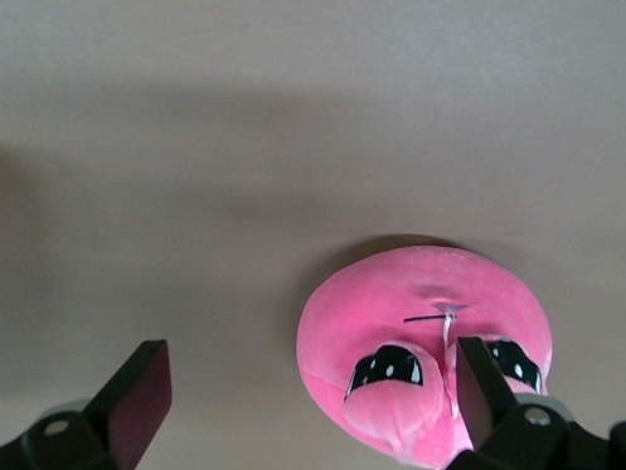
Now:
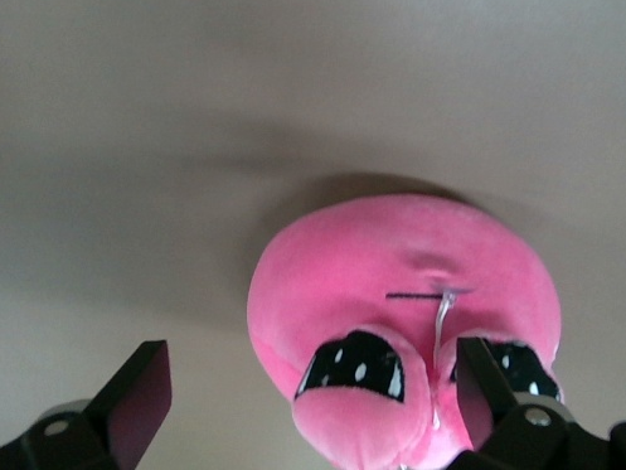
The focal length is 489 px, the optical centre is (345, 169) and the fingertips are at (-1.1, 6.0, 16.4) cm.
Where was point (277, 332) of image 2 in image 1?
[324, 363]
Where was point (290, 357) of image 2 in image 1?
[336, 380]
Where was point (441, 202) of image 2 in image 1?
[438, 248]
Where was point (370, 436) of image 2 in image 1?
[402, 410]
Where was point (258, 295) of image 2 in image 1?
[305, 339]
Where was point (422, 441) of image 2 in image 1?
[441, 415]
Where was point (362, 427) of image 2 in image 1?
[395, 405]
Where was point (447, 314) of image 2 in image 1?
[451, 327]
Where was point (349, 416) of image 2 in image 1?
[385, 399]
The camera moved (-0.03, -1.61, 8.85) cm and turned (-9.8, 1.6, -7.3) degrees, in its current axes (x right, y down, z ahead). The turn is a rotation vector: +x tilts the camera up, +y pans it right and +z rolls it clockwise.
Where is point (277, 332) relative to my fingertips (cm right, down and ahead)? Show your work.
In image 1: (324, 363)
Lens distortion: small
With the camera's turn undone = (324, 363) rotated by (9.8, -1.6, 7.3) degrees = (294, 267)
Shift in y = 267 - 332 = -65 px
Pixels from centre = 267 - 169 = 98 px
Depth = (focal length · move down - pixels from centre · move ahead) / shift = (489 · (-1.61) - 98 · 8.85) / (-65) = (-787.29 - 867.3) / (-65) = -1654.59 / (-65) = 25.5 cm
Right of the camera = (x - centre x) · depth / focal length = (277 - 345) · 25.5 / 489 = -3.5 cm
Down from the camera = (y - centre y) · depth / focal length = (332 - 169) · 25.5 / 489 = 8.5 cm
From the fingertips = (right, down, depth) - fingertips = (-3.5, 8.5, 25.5) - (-1.1, 6.0, 16.4) = (-2.4, 2.5, 9.1) cm
Would closing now pinch that exact spot? no
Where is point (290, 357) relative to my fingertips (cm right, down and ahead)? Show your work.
In image 1: (336, 380)
Lens distortion: small
With the camera's turn undone = (336, 380) rotated by (9.8, -1.6, 7.3) degrees = (303, 284)
Shift in y = 284 - 357 = -73 px
Pixels from centre = 284 - 169 = 115 px
Depth = (focal length · move down - pixels from centre · move ahead) / shift = (489 · (-1.61) - 115 · 8.85) / (-73) = (-787.29 - 1017.75) / (-73) = -1805.04 / (-73) = 24.7 cm
Right of the camera = (x - centre x) · depth / focal length = (290 - 345) · 24.7 / 489 = -2.8 cm
Down from the camera = (y - centre y) · depth / focal length = (357 - 169) · 24.7 / 489 = 9.5 cm
From the fingertips = (right, down, depth) - fingertips = (-2.8, 9.5, 24.7) - (-1.1, 6.0, 16.4) = (-1.7, 3.5, 8.3) cm
Would closing now pinch that exact spot? no
